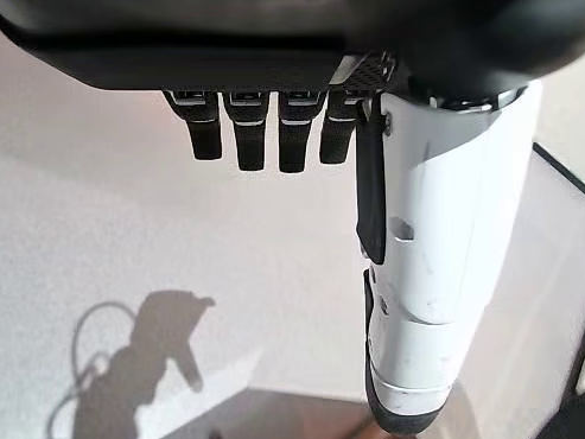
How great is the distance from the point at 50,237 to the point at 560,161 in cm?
158.4

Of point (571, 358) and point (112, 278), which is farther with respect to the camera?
point (571, 358)

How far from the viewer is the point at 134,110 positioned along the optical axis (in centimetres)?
78.6

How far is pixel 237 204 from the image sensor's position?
77.5cm

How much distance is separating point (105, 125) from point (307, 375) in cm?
60.7

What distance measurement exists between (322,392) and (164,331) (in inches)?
11.01

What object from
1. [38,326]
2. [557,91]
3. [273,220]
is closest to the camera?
[38,326]

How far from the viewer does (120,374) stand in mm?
556

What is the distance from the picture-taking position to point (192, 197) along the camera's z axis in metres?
0.743

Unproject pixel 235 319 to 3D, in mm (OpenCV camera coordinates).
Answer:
(-99, 170, 663)

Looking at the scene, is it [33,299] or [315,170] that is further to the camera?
[315,170]

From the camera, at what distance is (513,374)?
873 millimetres

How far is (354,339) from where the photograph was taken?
736 mm

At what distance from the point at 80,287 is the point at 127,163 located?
0.251 m

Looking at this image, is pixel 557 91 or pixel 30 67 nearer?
pixel 30 67

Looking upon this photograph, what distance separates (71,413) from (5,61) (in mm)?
672

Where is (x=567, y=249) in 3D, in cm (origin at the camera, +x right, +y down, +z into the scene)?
(82.3, 8.8, 119.4)

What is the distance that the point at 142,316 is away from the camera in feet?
1.991

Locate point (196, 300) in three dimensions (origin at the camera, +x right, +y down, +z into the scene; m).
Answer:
(-0.164, 0.137, 0.652)

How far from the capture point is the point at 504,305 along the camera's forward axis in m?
0.968

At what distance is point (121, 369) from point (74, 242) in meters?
0.218

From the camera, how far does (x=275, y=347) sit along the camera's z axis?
2.196 ft

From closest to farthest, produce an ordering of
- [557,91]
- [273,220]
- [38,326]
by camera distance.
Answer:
[38,326] < [273,220] < [557,91]
